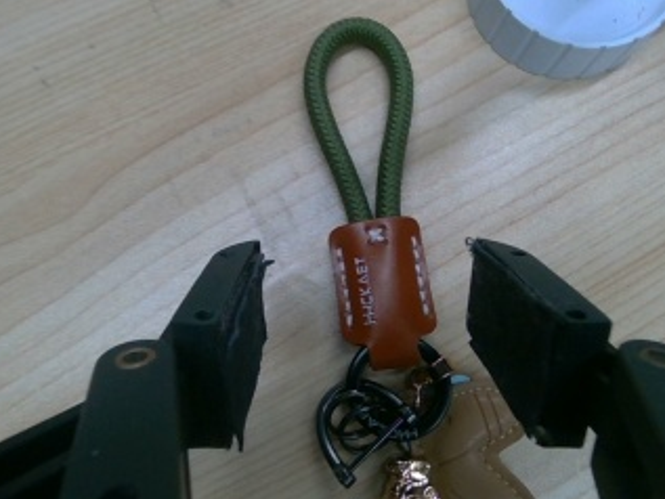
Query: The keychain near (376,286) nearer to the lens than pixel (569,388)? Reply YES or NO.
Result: NO
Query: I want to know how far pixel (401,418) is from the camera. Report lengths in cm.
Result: 12.1
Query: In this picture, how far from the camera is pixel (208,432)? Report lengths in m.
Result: 0.073
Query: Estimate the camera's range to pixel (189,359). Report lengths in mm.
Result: 70
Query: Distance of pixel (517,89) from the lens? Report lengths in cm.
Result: 14.4
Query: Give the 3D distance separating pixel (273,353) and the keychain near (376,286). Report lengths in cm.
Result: 3.6
